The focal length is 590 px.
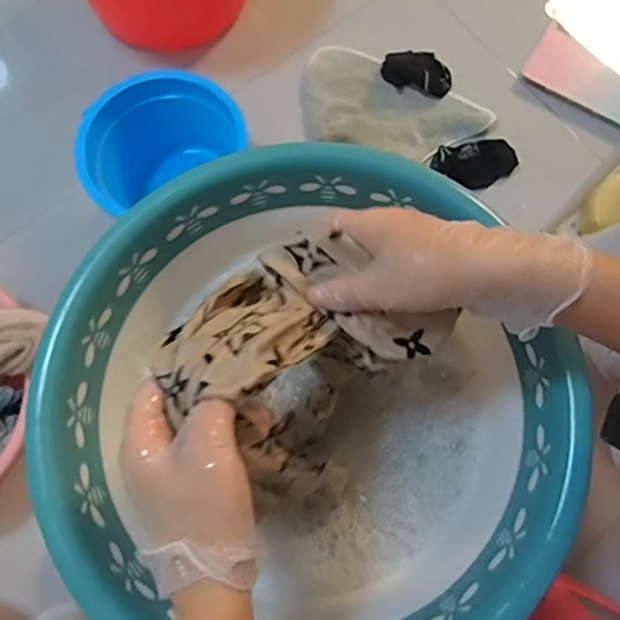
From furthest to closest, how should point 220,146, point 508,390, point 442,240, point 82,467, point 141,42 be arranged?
point 141,42 > point 220,146 > point 508,390 > point 82,467 > point 442,240

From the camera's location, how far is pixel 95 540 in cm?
39.4

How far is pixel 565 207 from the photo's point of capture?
847 millimetres

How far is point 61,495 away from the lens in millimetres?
393

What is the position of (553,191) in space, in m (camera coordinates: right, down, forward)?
(0.359, -0.175, 0.850)

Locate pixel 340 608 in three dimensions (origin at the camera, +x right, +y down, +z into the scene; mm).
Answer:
(23, 221, 448)

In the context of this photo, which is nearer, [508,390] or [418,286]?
[418,286]

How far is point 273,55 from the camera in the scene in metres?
0.983

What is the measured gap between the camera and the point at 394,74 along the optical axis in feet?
2.862

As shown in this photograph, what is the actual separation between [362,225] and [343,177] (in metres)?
0.116

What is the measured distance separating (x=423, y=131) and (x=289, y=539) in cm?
61.2

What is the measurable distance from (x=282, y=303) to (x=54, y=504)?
0.197 metres

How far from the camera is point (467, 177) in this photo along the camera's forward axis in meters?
0.841

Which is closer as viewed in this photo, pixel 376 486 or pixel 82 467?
pixel 82 467

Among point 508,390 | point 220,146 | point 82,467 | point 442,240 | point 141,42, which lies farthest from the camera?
point 141,42

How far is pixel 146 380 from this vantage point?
0.329 m

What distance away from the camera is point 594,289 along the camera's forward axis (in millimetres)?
304

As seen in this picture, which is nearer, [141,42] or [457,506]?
[457,506]

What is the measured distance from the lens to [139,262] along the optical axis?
459mm

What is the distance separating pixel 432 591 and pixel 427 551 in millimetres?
28

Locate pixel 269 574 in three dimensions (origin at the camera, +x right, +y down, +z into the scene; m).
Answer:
(-0.030, 0.197, 0.451)

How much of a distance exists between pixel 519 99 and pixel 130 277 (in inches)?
26.83

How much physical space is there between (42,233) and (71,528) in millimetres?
615
